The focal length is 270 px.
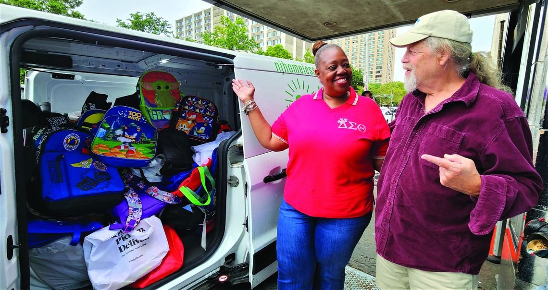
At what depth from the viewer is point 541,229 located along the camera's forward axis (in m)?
1.37

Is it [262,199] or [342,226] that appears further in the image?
[262,199]

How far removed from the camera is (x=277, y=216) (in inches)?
90.4

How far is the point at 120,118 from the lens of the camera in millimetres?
2238

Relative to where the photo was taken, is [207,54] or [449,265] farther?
[207,54]

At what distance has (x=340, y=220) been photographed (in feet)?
5.44

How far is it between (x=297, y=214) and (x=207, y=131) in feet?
4.56

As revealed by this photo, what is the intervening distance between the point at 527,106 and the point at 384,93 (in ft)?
246

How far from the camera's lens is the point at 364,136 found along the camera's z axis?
1.60m

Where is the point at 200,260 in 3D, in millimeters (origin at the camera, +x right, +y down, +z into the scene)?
(-551, 868, 2023)

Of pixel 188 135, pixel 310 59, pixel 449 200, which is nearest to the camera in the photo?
pixel 449 200

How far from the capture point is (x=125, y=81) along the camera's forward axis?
12.2 feet

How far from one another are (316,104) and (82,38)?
135 cm

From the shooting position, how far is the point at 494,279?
2676 mm

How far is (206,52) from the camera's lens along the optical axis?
6.30 ft

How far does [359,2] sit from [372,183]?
2.32m

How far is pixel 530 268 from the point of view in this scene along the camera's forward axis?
1655 mm

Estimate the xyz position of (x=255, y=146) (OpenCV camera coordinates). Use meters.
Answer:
(-0.14, 0.01, 2.04)

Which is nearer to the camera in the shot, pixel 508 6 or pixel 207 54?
pixel 207 54

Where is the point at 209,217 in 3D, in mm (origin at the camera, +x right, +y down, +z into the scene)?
(-577, 655, 2424)

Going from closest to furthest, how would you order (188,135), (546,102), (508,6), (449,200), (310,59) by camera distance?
(449,200), (546,102), (188,135), (508,6), (310,59)

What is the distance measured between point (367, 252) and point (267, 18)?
3.35 m

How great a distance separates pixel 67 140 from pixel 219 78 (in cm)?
179
